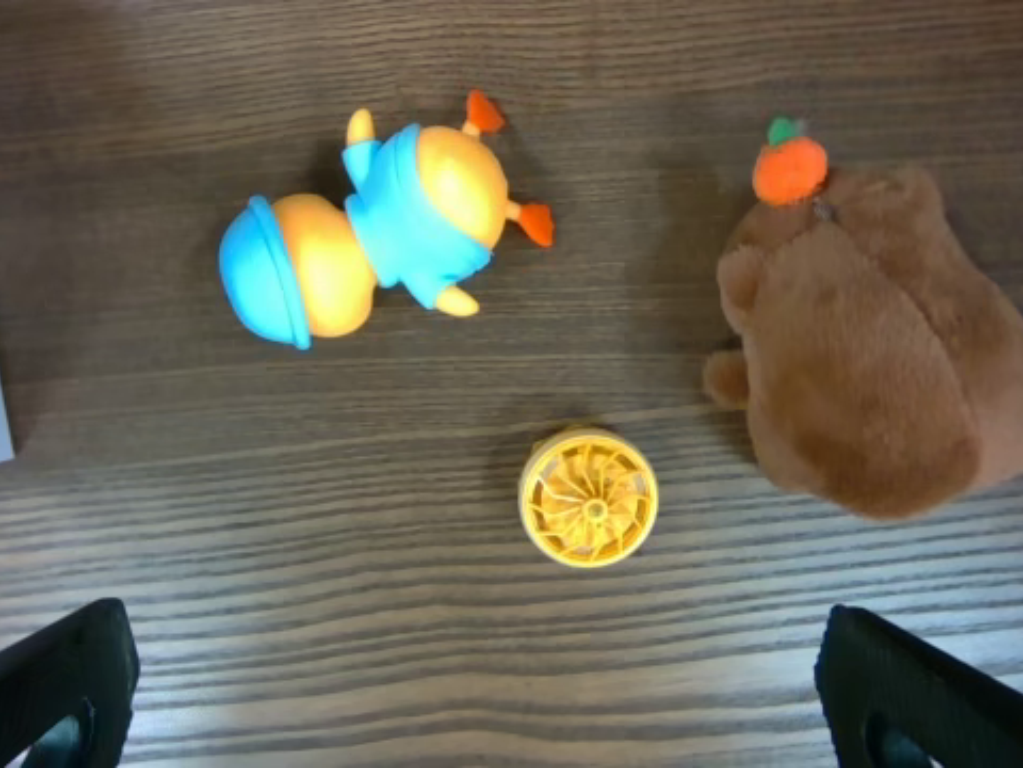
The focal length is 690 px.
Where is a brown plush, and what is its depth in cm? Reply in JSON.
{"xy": [894, 355], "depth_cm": 18.7}
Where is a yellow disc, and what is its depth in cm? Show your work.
Pixel: (587, 498)
Endpoints: (588, 427), (588, 568)
Size in the image = 568 - 427 = 141 px
Actual size ≈ 5.2 cm
Distance from the camera = focal length * actual size / size in the image = 690 * 5.2 / 141 = 25.4 cm
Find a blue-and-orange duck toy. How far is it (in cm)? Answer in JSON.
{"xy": [367, 227], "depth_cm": 23.2}
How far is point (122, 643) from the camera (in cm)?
9.2
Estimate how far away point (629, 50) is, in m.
0.262
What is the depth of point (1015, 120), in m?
0.265
